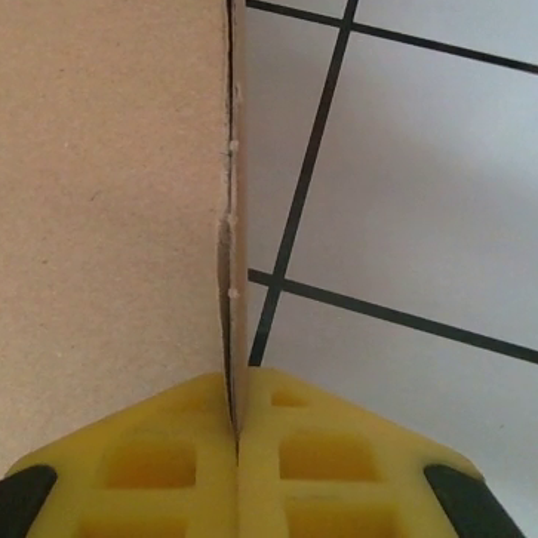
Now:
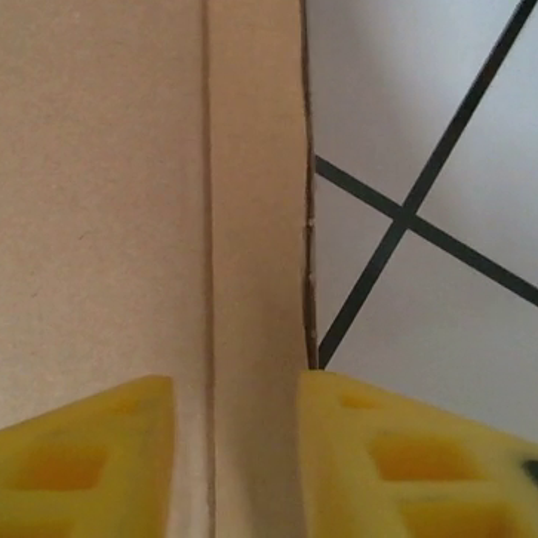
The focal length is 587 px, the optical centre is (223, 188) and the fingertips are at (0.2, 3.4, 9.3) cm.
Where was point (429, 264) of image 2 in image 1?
[303, 313]
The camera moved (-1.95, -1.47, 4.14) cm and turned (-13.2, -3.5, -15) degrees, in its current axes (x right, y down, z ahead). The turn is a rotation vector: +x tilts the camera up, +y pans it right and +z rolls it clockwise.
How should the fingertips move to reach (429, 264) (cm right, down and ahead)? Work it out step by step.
Same point in image 1: (303, 313)
Lens distortion: small
With the camera's turn undone = (303, 313) rotated by (13.2, 3.5, 15) degrees = (320, 199)
Disparity in x = 320 − 429 = -109 px
Pixels from centre = 320 − 223 = 97 px
Depth = (focal length × move right − pixels from centre × move ahead) / disparity = (587 × (-1.95) − 97 × 4.14) / (-109) = (-1144.65 − 401.58) / (-109) = -1546.23 / (-109) = 14.2 cm
Right of the camera = (x − centre x) × depth / focal length = (429 − 223) × 14.2 / 587 = 5.0 cm
Down from the camera = (y − centre y) × depth / focal length = (264 − 188) × 14.2 / 587 = 1.8 cm
From the fingertips = (right, down, depth) − fingertips = (5.0, 1.8, 14.2) − (0.2, 3.4, 9.3) = (4.8, -1.6, 4.9) cm
Would the fingertips close on that exact spot? no
